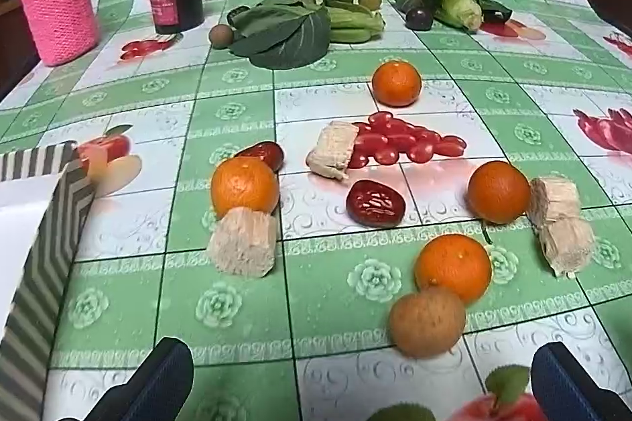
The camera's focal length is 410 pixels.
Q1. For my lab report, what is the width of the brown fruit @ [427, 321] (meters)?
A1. 0.029 meters.

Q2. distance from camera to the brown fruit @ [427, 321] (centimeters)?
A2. 14.3 centimeters.

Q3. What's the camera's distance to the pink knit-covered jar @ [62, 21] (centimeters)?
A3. 30.5 centimeters.

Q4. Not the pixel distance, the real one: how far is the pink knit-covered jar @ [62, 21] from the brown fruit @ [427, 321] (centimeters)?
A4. 45.1 centimeters.

